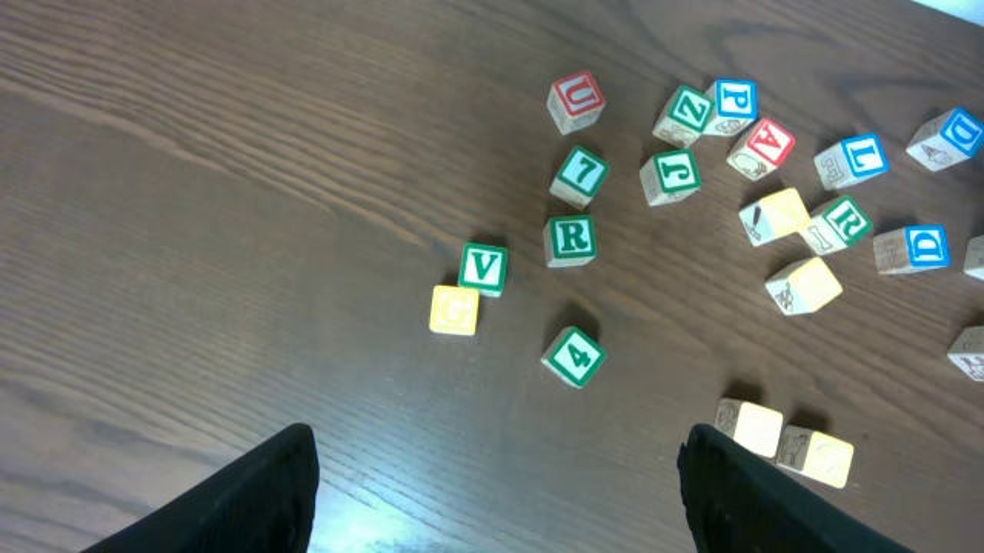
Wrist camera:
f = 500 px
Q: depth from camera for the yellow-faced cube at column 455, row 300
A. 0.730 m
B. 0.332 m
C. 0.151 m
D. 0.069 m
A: B
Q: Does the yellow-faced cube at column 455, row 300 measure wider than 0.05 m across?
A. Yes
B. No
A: B
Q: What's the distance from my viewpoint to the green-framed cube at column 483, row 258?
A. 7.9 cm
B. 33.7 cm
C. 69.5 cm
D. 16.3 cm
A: B
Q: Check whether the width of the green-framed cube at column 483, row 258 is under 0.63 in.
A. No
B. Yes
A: A
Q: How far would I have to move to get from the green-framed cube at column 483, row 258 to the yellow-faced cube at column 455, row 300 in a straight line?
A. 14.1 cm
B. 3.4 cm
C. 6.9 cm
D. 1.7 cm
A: B
